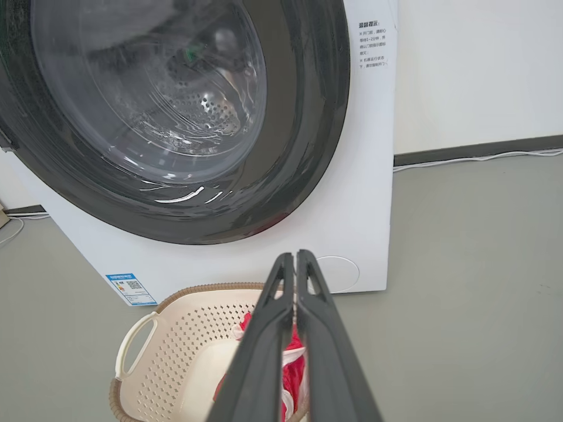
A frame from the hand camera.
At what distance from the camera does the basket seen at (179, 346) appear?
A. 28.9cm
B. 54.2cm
B
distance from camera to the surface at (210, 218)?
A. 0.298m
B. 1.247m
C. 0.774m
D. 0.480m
D
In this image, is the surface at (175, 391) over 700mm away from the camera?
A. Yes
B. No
B
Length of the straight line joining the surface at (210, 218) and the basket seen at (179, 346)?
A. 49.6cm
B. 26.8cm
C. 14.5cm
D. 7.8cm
B
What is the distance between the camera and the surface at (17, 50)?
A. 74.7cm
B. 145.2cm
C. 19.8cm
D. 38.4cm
D
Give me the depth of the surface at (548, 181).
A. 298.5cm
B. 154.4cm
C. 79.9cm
C
